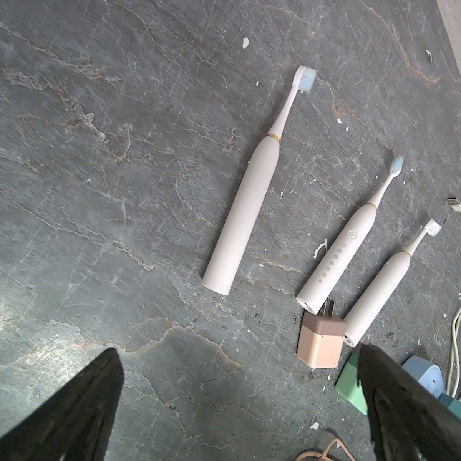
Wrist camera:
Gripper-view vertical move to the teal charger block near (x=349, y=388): Down.
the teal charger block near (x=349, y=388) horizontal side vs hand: Right.
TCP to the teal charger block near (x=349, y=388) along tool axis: 11.4 centimetres.
